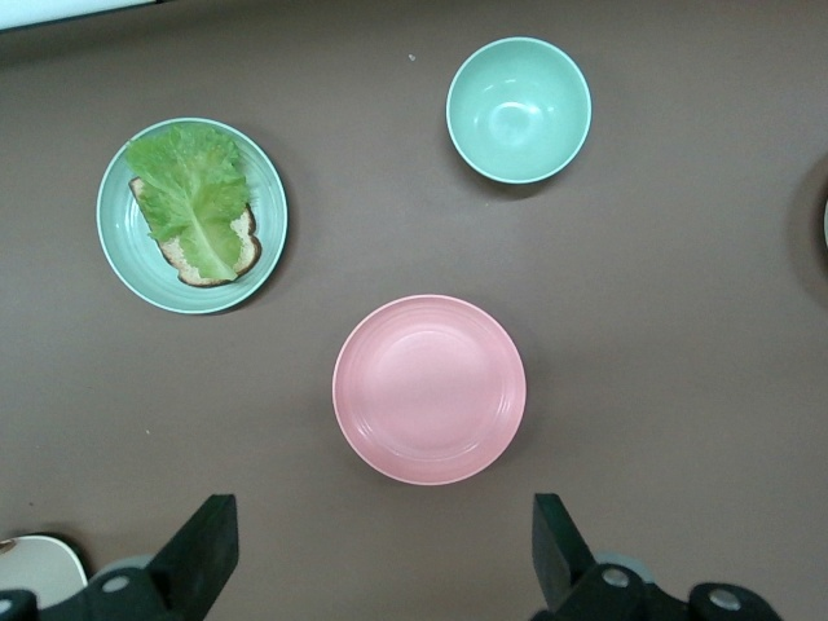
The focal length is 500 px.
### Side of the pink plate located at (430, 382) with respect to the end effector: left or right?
Going by the photo, right.

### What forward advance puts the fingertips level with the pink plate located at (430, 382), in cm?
36.6 cm from the fingertips.

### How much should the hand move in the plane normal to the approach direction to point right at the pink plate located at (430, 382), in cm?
The gripper should go 2.3 cm right and 4.0 cm down.

